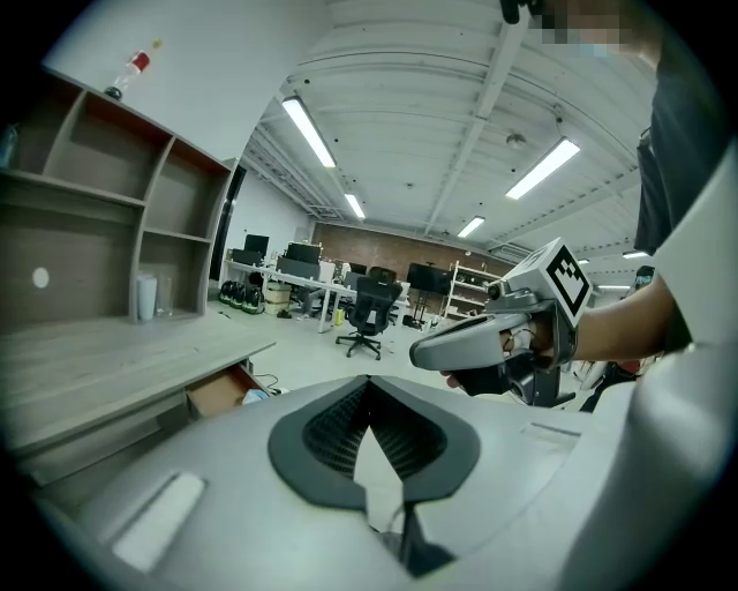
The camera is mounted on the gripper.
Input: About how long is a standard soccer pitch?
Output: A standard soccer pitch is about 105 metres long.
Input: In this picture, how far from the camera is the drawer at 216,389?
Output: Somewhere near 0.36 m.
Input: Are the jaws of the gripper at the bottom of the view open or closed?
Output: They look open.
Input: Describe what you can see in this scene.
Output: A wide, fisheye view shows an office-like room with a white ceiling, long strip lights, desks with monitors and a black office chair. On the left is a wooden desk with shelves above it and an open drawer. On the right, a person's arm is holding a gripper-like device with a black-and-white marker on it.
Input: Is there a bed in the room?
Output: No, there isn't.
